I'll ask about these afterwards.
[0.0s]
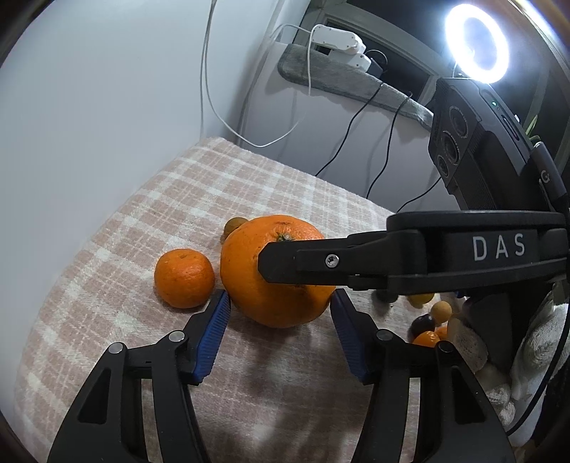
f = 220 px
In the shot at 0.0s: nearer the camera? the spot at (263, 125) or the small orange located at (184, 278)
The small orange located at (184, 278)

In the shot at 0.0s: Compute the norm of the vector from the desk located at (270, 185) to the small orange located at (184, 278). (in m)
0.173 metres

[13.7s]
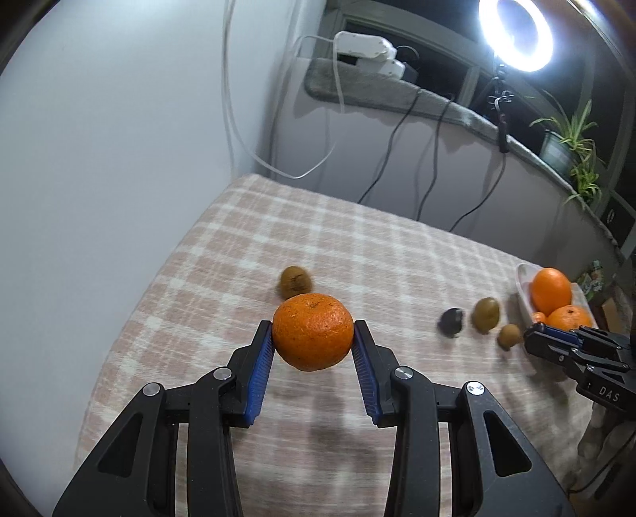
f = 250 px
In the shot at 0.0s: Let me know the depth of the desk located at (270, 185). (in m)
0.260 metres

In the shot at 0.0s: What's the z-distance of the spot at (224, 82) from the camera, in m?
0.272 metres

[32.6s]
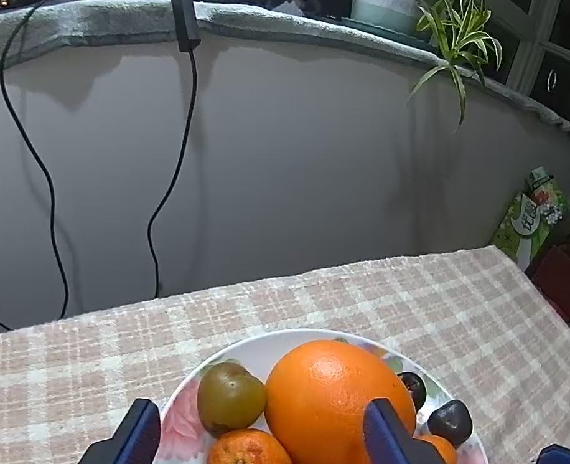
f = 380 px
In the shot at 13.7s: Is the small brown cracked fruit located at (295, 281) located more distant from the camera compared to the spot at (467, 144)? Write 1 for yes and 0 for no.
0

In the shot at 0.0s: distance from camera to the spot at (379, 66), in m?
0.347 metres

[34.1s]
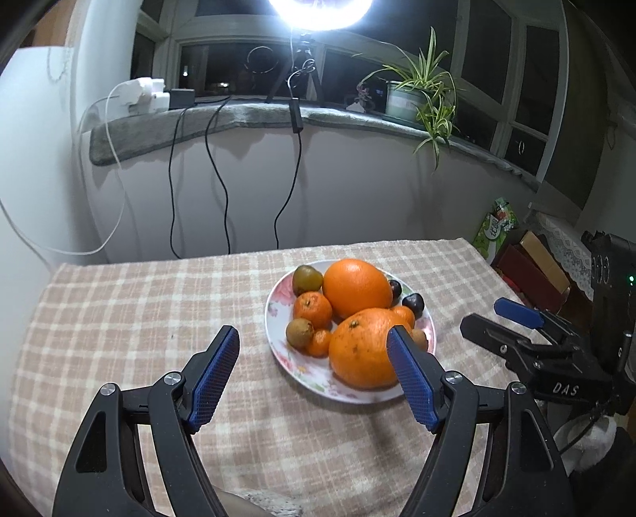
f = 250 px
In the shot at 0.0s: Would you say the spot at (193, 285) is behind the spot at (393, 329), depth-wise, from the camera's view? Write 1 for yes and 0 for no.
0

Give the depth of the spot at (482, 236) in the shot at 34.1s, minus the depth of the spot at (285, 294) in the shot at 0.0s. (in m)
0.651 metres

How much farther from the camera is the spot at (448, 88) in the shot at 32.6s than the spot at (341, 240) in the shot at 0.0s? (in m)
0.424 metres

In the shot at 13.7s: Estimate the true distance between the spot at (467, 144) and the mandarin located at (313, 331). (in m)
0.512 metres

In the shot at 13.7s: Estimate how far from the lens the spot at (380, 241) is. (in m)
0.273 metres

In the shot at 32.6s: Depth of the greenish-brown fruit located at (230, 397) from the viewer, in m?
0.153 metres

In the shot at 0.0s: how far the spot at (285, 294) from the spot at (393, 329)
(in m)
0.129 metres

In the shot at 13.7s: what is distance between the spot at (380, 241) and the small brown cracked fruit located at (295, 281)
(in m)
0.134 metres

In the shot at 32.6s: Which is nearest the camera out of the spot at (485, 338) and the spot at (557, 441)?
The spot at (557, 441)

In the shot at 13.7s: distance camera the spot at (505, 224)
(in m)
0.490 metres

